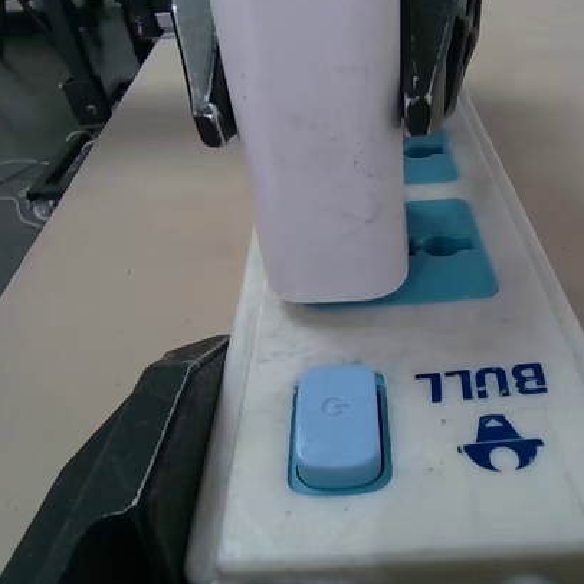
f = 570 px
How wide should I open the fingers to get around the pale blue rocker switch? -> 1.1cm
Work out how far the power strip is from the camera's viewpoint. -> 7.8cm
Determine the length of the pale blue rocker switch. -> 1.7cm
